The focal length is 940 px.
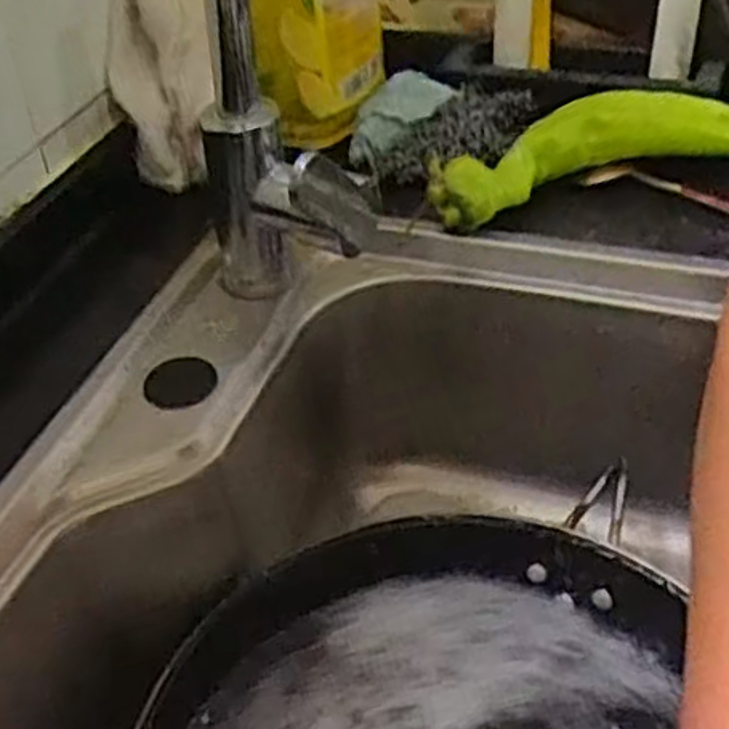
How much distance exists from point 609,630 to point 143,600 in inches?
9.95

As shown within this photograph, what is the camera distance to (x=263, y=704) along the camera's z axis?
503 millimetres

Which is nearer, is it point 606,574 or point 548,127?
point 606,574

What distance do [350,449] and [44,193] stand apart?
0.262 meters

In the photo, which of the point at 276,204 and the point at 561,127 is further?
the point at 561,127

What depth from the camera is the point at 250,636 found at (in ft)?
1.700

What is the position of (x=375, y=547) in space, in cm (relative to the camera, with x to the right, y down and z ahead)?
(0.6, 10.3, 53.8)

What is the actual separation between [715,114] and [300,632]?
1.338ft

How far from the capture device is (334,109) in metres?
0.655

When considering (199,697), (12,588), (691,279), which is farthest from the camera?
(691,279)

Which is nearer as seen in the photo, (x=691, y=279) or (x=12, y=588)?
(x=12, y=588)

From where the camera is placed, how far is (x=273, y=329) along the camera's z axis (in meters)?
0.538

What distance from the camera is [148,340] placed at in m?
0.519

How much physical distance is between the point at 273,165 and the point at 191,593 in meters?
0.242

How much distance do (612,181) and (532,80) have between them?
11.1 centimetres

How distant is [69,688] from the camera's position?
47.9 centimetres

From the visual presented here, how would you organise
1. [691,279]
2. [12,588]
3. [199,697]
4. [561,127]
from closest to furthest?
[12,588], [199,697], [691,279], [561,127]

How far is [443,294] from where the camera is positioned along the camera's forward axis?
583mm

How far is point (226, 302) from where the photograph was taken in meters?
0.556

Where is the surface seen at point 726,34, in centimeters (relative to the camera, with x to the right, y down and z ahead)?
(23.6, -21.6, 62.7)

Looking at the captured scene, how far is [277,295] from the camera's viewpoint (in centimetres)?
56.5

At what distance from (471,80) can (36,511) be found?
421 mm

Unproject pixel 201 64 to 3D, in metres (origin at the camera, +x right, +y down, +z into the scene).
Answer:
(-0.109, -0.200, 0.612)
